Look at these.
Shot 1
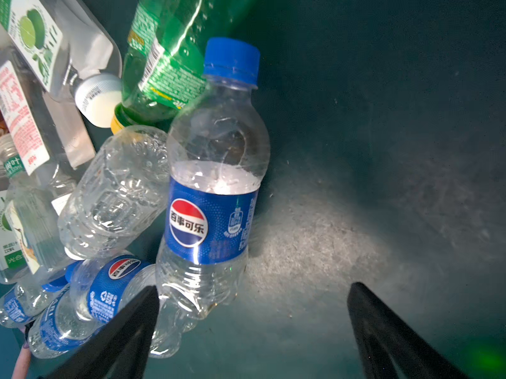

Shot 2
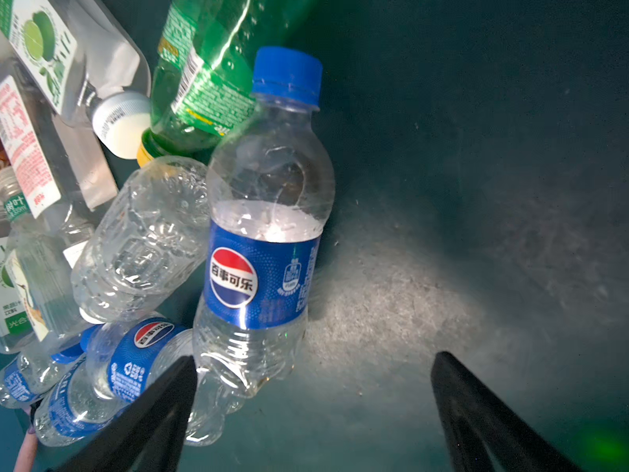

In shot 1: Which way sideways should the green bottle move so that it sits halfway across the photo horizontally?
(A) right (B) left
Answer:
(A) right
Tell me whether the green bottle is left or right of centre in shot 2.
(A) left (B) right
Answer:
(A) left
